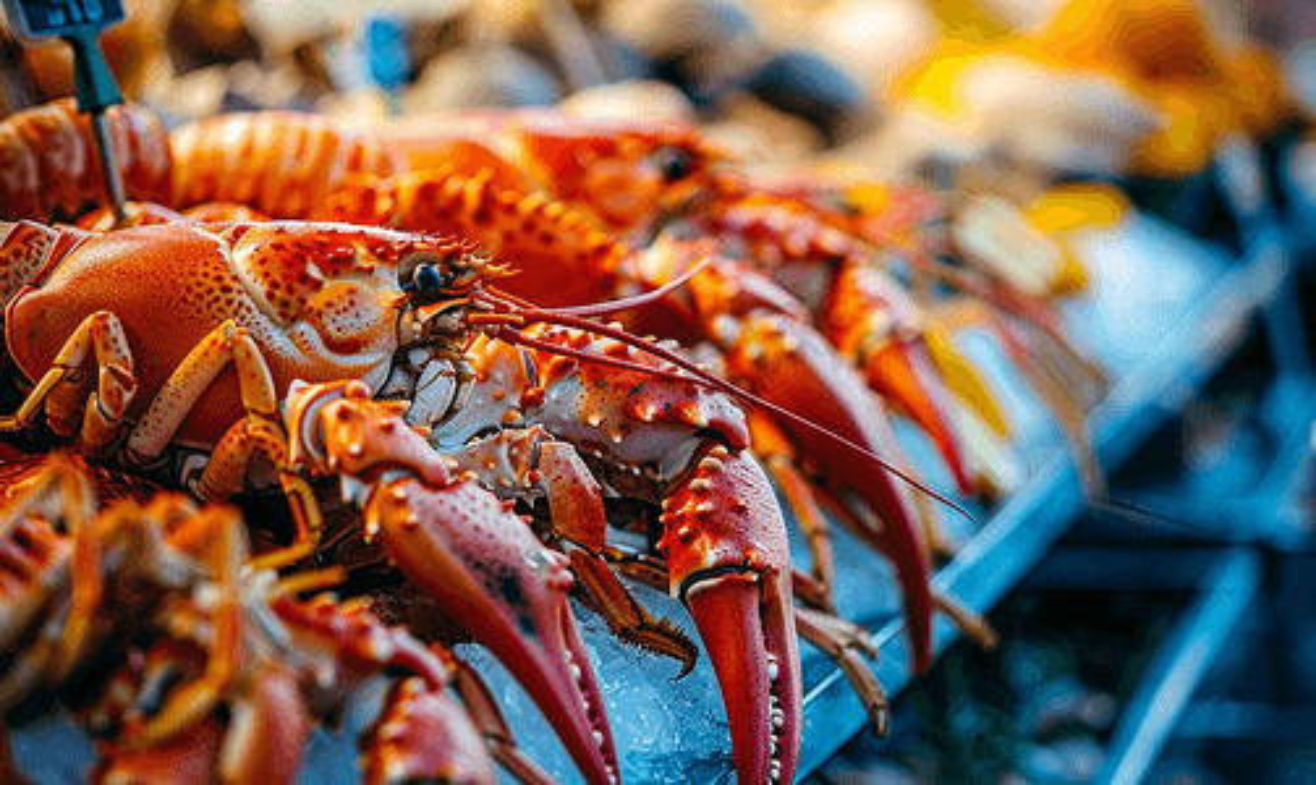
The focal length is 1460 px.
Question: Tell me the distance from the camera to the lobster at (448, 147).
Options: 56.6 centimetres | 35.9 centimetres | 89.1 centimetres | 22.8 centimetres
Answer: 56.6 centimetres

